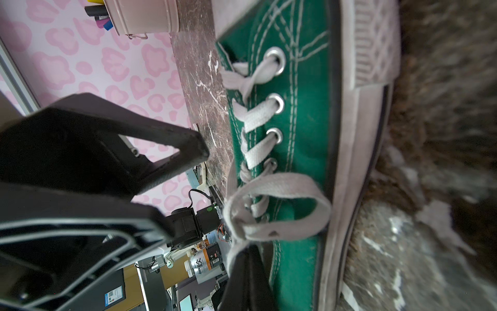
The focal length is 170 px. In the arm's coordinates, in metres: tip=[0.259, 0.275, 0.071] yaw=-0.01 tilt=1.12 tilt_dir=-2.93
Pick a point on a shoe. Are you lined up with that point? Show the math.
Shoe: pixel (309, 56)
Where the gripper would land if lowered straight down: (328, 209)
Offset right in the picture ~ -0.013 m
Offset up in the picture ~ 0.086 m
Picture right, in the arm's axes = (cos(yaw), sin(yaw)) = (cos(-0.01), sin(-0.01)) = (1.000, -0.010)
Picture up, in the arm's axes = (-sin(yaw), cos(yaw)) = (0.010, 1.000)
Move = offset right * picture right + offset up * picture up = -0.013 * (1.000, -0.010) + 0.086 * (0.010, 1.000) = (-0.012, 0.086) m
New position = tip + move = (0.259, 0.275) + (-0.012, 0.086) = (0.247, 0.361) m
Length of the move = sqrt((-0.012)**2 + 0.086**2) = 0.087 m
Lined up (within 0.02 m)? 0.087 >= 0.02, so no
